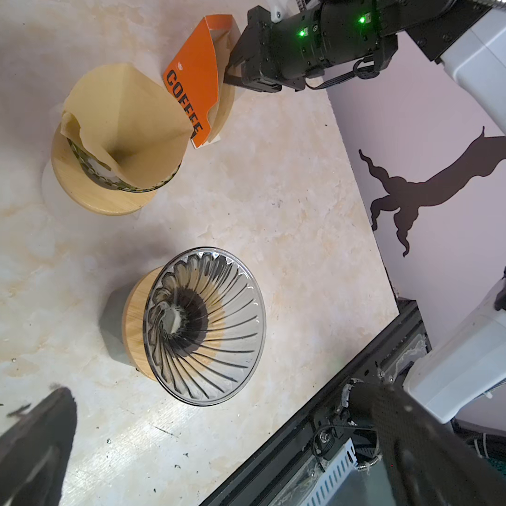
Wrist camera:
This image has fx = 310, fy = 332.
[request] Right or left: which way to slide the gripper toward the orange filter box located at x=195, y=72?
a) right b) left
[reply] b) left
[request] Would a 30 centimeters advance of the TCP along its approach vector fall short of the brown paper coffee filter located at x=123, y=119?
a) No b) Yes
[reply] a) No
[request] The brown paper coffee filter located at x=123, y=119: left or right of the hand?
a) right b) left
[reply] b) left
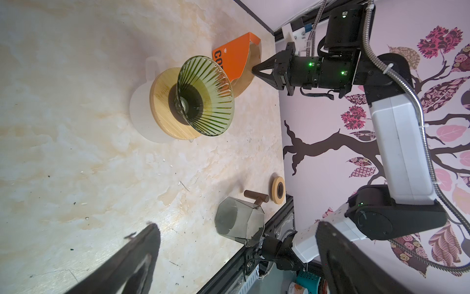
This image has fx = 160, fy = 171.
[request] Would a 17 centimeters advance of the TCP along its approach vector fall short of the orange COFFEE filter box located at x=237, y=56?
a) Yes b) No
[reply] a) Yes
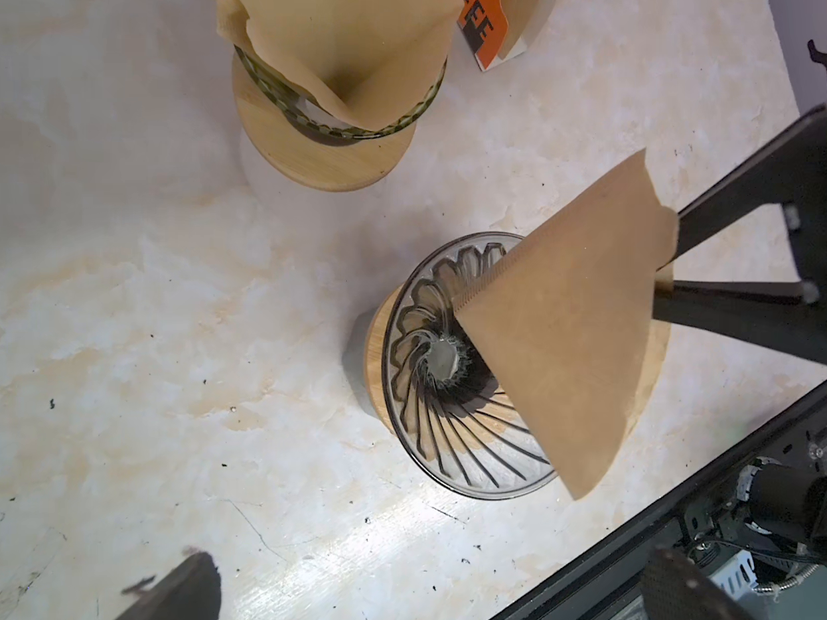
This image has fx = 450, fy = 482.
[request] Would a 46 centimeters advance of the TCP along its approach vector fall short of the brown paper coffee filter located at x=344, y=17?
a) No b) Yes
[reply] a) No
